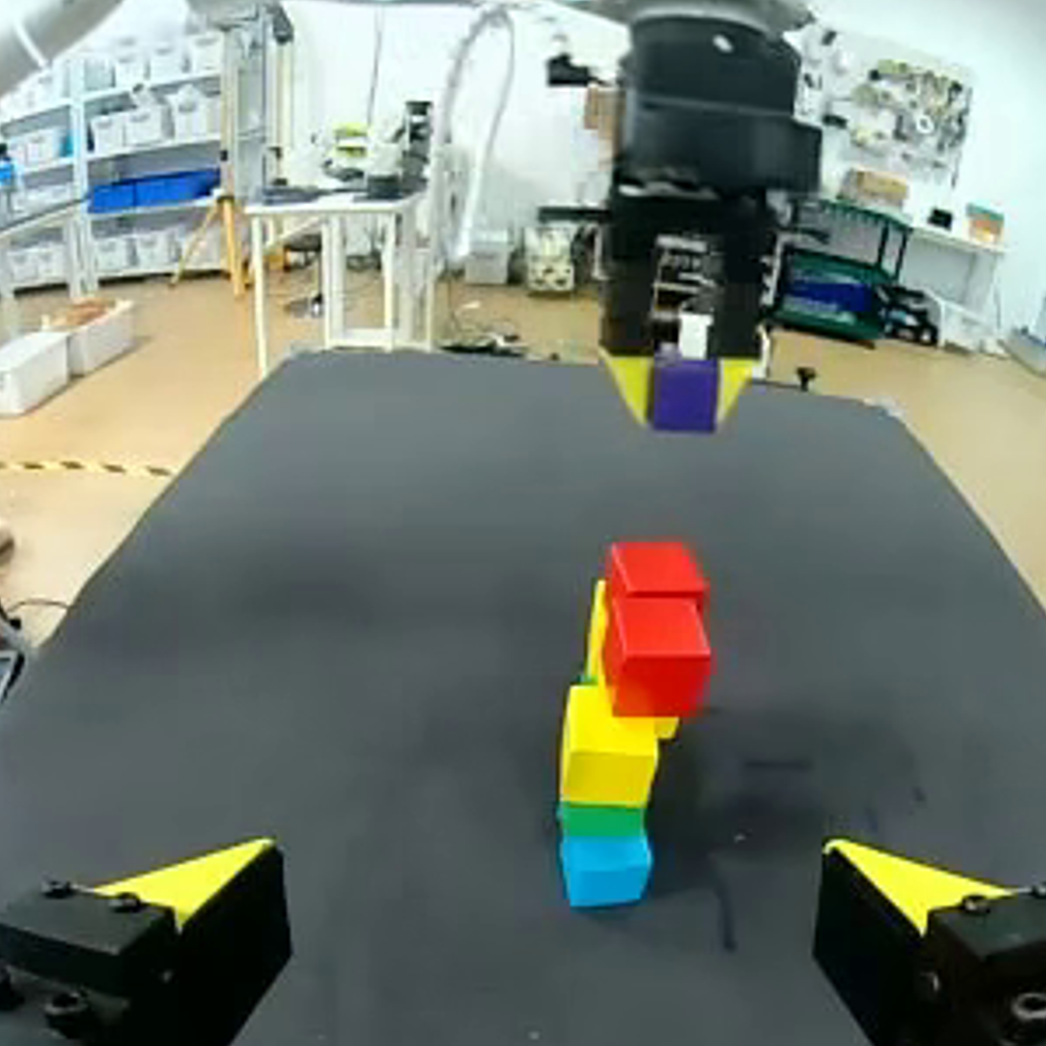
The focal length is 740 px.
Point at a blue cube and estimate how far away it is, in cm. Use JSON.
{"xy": [606, 865], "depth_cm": 27.0}
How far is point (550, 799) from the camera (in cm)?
32.7
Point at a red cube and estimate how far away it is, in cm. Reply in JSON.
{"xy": [652, 645], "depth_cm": 23.9}
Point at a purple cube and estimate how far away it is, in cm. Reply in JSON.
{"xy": [683, 383], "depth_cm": 32.4}
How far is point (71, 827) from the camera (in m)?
0.27
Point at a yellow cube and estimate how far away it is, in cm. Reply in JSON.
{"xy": [606, 767], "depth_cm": 24.7}
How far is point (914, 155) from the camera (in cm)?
357.9
